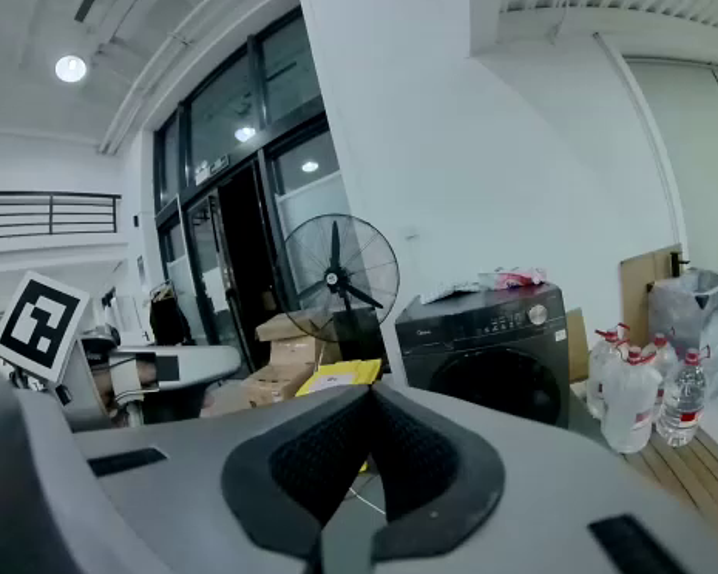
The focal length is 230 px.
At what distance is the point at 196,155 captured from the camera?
2523 mm

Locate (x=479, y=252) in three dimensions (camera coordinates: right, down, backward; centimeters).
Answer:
(74.7, -21.0, -133.2)

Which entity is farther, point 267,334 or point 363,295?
point 267,334

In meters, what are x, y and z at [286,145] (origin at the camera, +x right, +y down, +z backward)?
(-0.747, -1.410, -2.069)

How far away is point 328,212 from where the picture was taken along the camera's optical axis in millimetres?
2016

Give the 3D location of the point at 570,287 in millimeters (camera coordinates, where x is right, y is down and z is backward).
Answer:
(1316, 25, -1144)

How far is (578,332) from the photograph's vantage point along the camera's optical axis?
1114 mm

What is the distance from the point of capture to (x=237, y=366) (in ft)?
0.586

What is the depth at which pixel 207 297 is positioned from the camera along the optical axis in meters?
2.815

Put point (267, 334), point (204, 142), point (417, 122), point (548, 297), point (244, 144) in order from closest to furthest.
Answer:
point (548, 297)
point (417, 122)
point (267, 334)
point (244, 144)
point (204, 142)

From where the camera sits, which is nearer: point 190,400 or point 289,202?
point 190,400

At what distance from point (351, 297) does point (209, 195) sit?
235.7 centimetres

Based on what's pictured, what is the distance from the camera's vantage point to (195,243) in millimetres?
2785

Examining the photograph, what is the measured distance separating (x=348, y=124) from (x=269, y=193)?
1047mm

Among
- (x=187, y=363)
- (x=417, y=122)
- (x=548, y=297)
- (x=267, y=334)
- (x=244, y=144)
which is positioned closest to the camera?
(x=187, y=363)

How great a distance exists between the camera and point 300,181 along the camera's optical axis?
2106 millimetres

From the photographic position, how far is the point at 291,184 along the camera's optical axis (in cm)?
214.9

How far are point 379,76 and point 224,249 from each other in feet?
7.716

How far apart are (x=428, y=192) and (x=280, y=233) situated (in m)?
1.449

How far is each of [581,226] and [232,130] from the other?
11.247 ft

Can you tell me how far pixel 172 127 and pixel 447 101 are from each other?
4029mm

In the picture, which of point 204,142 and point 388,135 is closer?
point 388,135

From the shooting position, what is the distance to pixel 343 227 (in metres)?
1.351
